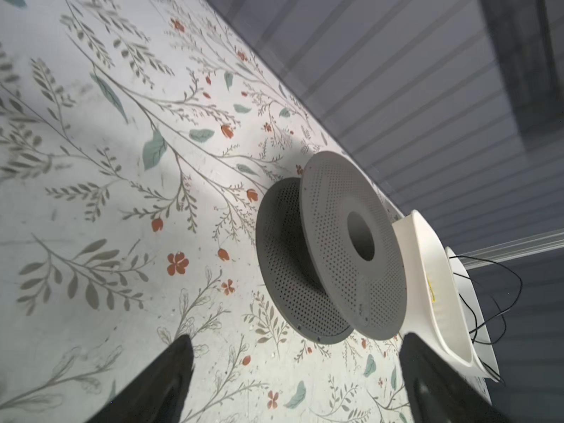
Input: How far is the surface at (19, 157) from me, looking through this camera?
(A) 9.4 centimetres
(B) 23.4 centimetres
(C) 5.9 centimetres
(D) 14.8 centimetres
Output: (D)
Input: Give an estimate of the distance between the surface at (365, 354) and the surface at (19, 157).
(A) 35.9 centimetres
(B) 23.0 centimetres
(C) 14.7 centimetres
Output: (A)
Input: How far away from the viewer does the surface at (169, 123) sit?
(A) 15.1 centimetres
(B) 22.4 centimetres
(C) 10.1 centimetres
Output: (B)
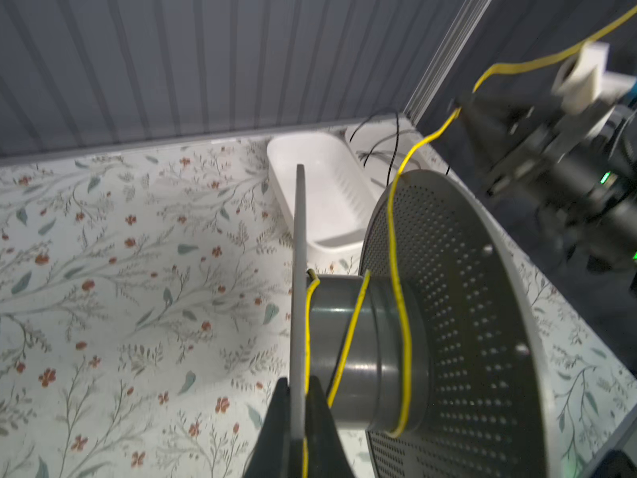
Input: How far is the surface at (43, 381) from me, looking through this camera?
(A) 27.5 centimetres
(B) 14.1 centimetres
(C) 53.5 centimetres
Output: (A)
Input: Give an estimate of the distance between the surface at (219, 81) and the surface at (43, 381).
(A) 26.0 centimetres
(B) 95.3 centimetres
(C) 182.5 centimetres
(D) 49.8 centimetres
Output: (D)
Input: How far away from the viewer does the surface at (219, 81) sit?
(A) 31.4 centimetres
(B) 49.8 centimetres
Output: (B)
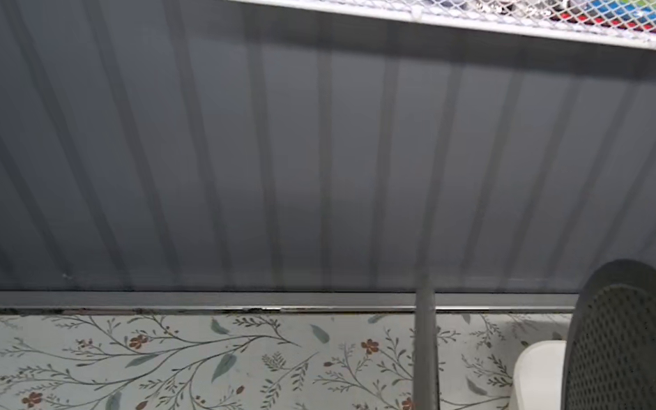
Input: How far is the surface at (9, 120) from me, looking through this camera?
(A) 96.4 centimetres
(B) 197.1 centimetres
(C) 47.2 centimetres
Output: (C)
Input: Give an estimate of the distance between the surface at (62, 166) and the surface at (343, 211).
(A) 26.2 centimetres
(B) 37.4 centimetres
Output: (A)
Input: How far away from the viewer does the surface at (343, 211) sit?
(A) 36.3 centimetres
(B) 51.5 centimetres
Output: (B)
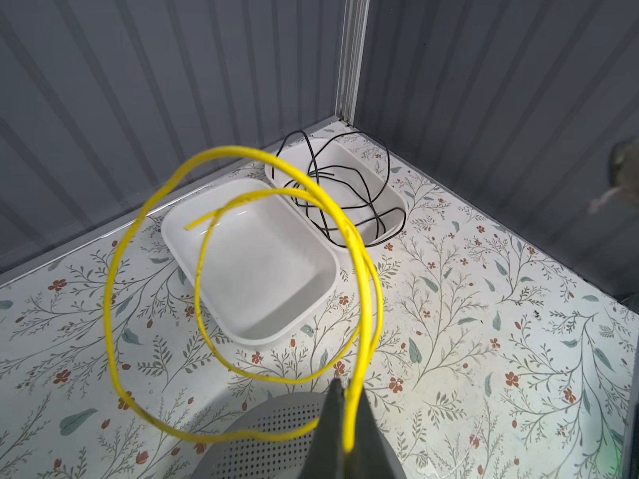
Input: How far is the surface at (619, 381) from me, looking through this camera?
(A) 54.5 centimetres
(B) 34.2 centimetres
Output: (B)
Input: Give an estimate of the distance between the surface at (255, 240) and the surface at (619, 381).
(A) 57.4 centimetres
(B) 110.2 centimetres
Output: (A)
Input: How far away from the viewer does the surface at (59, 423) sit?
(A) 31.2 centimetres
(B) 52.6 centimetres
Output: (A)
